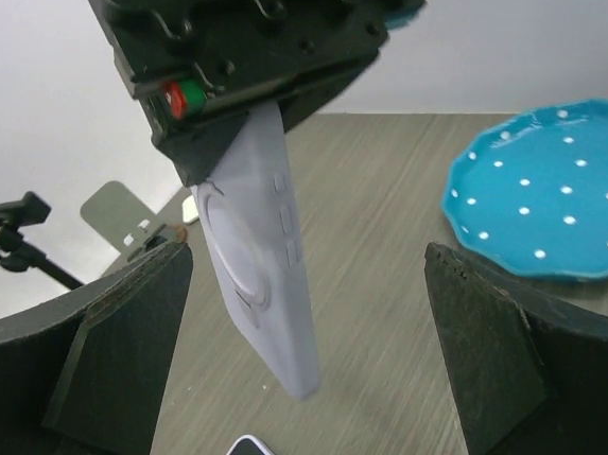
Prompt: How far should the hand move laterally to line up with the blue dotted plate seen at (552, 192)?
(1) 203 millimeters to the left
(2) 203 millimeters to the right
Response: (2) 203 millimeters to the right

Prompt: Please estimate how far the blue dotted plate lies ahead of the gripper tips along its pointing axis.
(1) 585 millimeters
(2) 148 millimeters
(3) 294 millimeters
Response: (2) 148 millimeters

